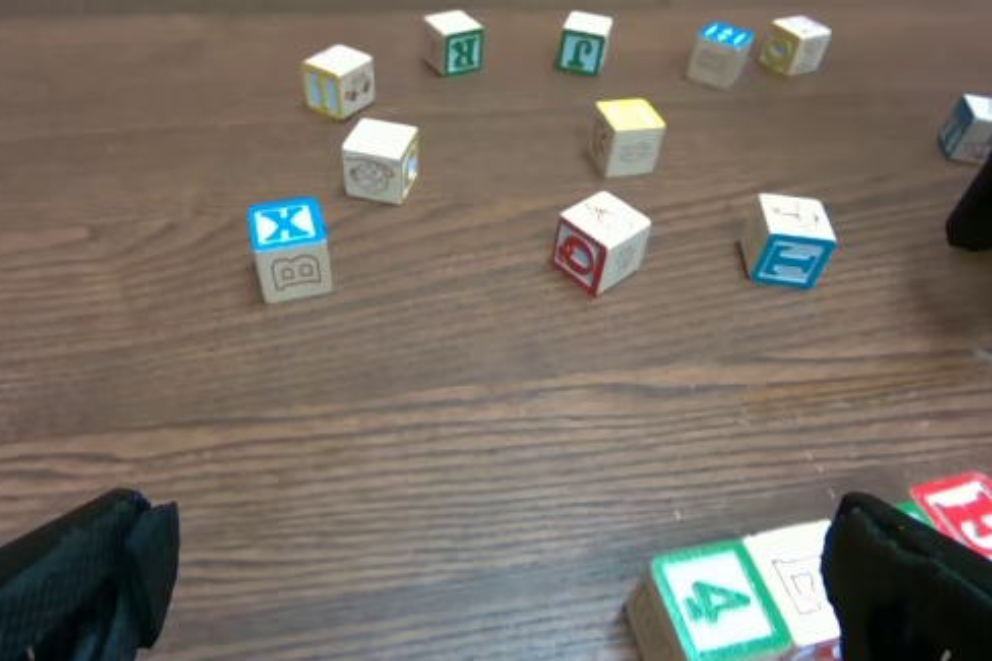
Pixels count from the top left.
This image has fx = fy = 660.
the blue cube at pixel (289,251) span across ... 0.029 meters
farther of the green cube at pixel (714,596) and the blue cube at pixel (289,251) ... The blue cube
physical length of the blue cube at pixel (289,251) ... 0.041 meters
